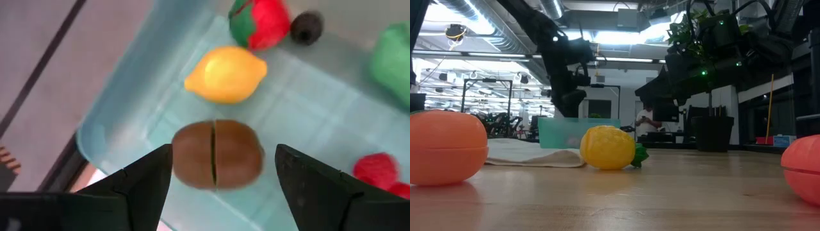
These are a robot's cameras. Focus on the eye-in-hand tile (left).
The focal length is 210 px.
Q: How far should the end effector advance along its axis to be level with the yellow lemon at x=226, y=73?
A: 0.038 m
